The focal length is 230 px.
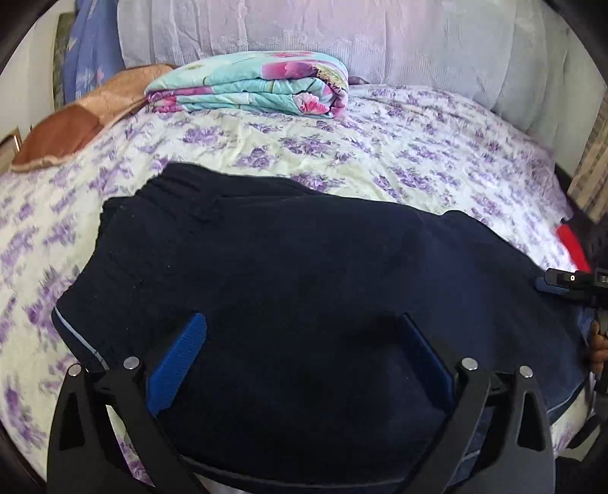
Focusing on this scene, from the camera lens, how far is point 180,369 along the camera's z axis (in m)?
0.069

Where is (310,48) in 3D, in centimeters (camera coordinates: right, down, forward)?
(3.2, -64.6, 54.3)

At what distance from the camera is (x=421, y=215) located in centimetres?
14.8

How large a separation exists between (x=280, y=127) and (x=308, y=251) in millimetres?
276

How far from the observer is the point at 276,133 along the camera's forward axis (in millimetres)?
297

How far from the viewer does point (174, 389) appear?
0.063 m

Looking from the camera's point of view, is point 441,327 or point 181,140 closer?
point 441,327

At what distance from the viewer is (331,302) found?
104mm

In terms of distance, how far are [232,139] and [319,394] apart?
295 millimetres

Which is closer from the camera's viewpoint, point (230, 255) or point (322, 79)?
point (230, 255)

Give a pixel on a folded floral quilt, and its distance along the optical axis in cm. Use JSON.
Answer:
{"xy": [251, 91], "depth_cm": 36.2}

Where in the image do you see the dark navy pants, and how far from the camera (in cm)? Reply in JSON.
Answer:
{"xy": [304, 289], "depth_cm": 10.5}

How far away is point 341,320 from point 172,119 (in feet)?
1.439

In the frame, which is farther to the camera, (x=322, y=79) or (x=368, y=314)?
(x=322, y=79)

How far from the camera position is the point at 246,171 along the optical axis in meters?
0.222

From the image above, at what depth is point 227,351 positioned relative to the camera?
9.0 cm

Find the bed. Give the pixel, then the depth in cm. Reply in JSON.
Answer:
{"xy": [418, 152], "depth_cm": 37.6}

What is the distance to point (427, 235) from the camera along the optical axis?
0.138 metres

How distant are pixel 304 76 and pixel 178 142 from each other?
25.0 cm

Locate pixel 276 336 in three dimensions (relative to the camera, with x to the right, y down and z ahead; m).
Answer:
(-0.011, 0.037, 0.095)
